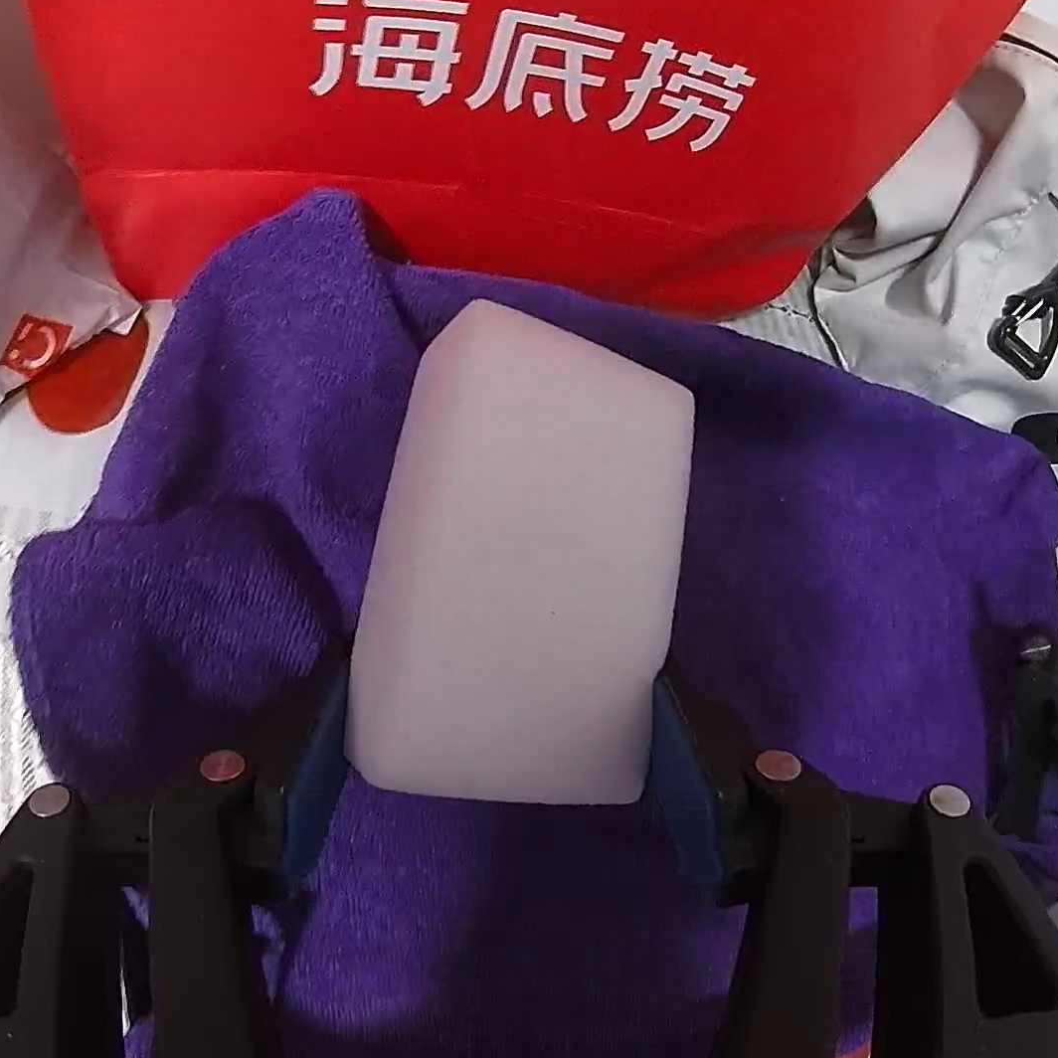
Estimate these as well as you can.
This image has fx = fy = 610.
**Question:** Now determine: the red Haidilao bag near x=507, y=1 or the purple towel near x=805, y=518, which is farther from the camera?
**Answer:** purple towel

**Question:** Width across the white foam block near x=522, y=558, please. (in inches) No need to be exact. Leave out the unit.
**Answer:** 2

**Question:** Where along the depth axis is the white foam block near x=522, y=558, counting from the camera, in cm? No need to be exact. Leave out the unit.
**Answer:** 9

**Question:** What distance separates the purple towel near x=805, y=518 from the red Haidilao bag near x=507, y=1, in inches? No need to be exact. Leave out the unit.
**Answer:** 7

